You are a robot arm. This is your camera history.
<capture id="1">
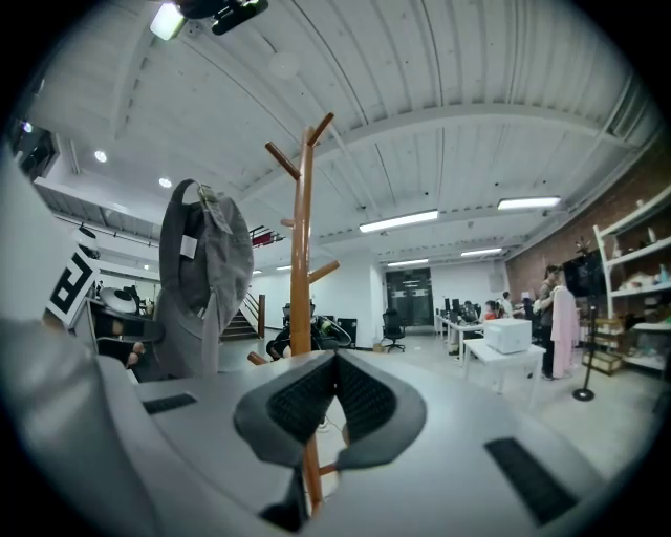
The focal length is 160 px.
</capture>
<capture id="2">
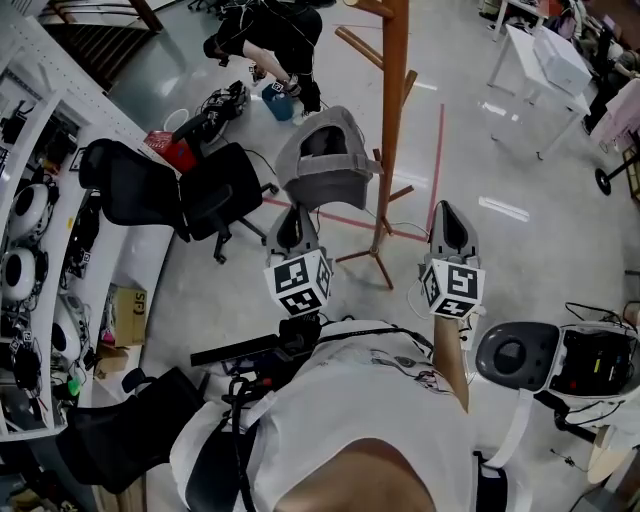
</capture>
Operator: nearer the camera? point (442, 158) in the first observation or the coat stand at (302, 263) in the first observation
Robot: the coat stand at (302, 263) in the first observation
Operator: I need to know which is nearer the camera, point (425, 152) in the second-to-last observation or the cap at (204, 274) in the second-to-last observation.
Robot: the cap at (204, 274) in the second-to-last observation
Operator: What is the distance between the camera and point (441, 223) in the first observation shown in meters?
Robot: 2.63 m
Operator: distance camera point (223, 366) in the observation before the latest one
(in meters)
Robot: 2.13 m
